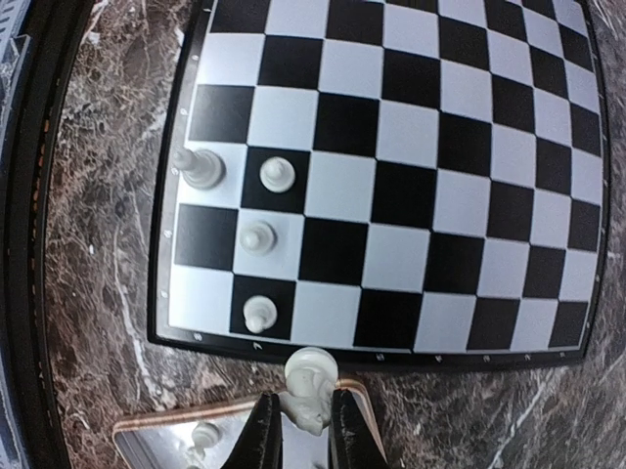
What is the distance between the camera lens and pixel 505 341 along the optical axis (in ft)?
0.533

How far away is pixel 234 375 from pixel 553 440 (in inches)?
10.06

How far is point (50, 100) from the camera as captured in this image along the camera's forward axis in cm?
17.3

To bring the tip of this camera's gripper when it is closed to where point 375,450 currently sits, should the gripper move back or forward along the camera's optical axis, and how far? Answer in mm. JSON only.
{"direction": "back", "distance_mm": 34}

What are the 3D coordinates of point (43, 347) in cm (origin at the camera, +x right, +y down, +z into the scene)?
(-18.5, 8.0, 18.0)

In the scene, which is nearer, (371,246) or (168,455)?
(371,246)

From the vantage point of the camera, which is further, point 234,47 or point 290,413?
point 234,47

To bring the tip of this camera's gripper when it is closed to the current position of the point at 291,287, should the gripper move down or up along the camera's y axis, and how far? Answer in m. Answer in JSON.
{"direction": "up", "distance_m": 0.026}

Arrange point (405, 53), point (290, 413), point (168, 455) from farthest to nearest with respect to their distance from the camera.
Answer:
point (168, 455)
point (405, 53)
point (290, 413)

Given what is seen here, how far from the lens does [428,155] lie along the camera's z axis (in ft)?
0.517

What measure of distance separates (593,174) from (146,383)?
31.5 cm

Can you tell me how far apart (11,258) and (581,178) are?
0.387m

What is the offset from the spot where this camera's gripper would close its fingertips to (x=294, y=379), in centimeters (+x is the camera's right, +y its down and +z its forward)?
(-0.3, -0.7, 0.5)

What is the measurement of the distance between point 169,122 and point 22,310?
175mm

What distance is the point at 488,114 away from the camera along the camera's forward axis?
0.156 m

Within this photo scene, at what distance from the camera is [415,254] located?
160mm

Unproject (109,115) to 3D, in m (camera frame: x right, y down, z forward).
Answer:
(-0.120, -0.073, 0.173)

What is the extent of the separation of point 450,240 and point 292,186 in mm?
84

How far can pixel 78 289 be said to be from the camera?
178 millimetres

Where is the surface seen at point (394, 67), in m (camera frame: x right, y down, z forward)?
(0.047, -0.087, 0.156)

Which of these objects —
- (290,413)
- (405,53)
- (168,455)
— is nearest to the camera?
(290,413)

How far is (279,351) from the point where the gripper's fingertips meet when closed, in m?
0.070

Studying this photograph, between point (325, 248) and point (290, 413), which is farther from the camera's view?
point (325, 248)

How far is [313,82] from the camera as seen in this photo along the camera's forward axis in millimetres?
156

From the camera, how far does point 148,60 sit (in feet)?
0.565

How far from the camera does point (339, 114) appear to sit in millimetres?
157

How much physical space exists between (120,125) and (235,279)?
4.61 inches
